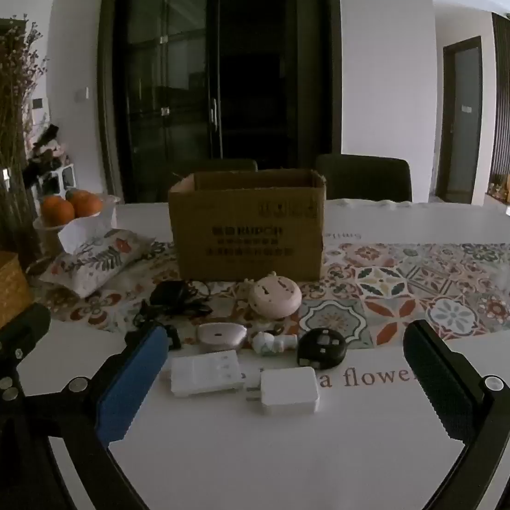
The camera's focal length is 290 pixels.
If a person looks straight into the lens, is the white charger on their left side relative to the black round gadget?
a: yes
b: no
Answer: b
Turned a quarter turn clockwise, would the white charger sit above the white plug adapter in the picture?
a: yes
b: no
Answer: a
